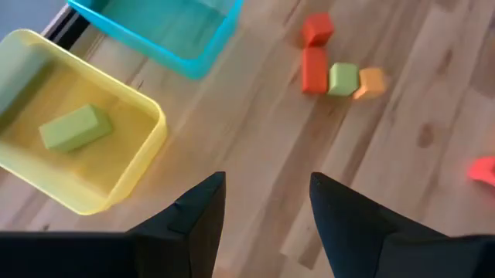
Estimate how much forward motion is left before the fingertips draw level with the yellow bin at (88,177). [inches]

~6.5 inches.

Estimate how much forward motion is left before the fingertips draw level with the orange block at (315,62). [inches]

~9.8 inches.

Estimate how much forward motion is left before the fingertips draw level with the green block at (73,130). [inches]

~6.5 inches.

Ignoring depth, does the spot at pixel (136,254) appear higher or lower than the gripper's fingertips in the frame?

Lower.

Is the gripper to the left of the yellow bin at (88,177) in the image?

No.

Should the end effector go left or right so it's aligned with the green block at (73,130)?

Left.

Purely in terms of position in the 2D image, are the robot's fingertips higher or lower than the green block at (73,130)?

Lower.

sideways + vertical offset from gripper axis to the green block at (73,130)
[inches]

8.1 inches left, then 1.1 inches down.

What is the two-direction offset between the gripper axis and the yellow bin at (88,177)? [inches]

7.9 inches left, then 3.4 inches down.

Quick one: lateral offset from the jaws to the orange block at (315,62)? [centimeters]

7.6 centimeters right.

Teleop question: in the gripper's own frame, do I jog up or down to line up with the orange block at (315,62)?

Up.

